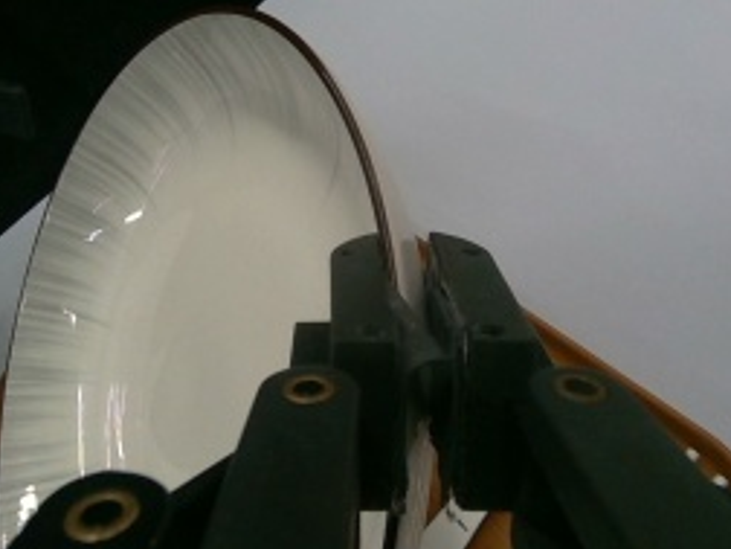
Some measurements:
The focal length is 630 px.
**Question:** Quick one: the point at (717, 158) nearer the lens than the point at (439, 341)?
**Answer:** no

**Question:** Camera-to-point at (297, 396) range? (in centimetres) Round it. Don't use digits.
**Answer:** seven centimetres

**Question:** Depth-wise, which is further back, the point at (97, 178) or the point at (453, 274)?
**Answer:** the point at (97, 178)

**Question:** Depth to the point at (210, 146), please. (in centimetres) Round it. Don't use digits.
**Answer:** nineteen centimetres

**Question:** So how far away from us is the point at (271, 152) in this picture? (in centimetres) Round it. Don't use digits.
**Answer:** seventeen centimetres

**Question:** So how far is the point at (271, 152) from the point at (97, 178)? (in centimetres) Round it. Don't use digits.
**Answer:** eight centimetres

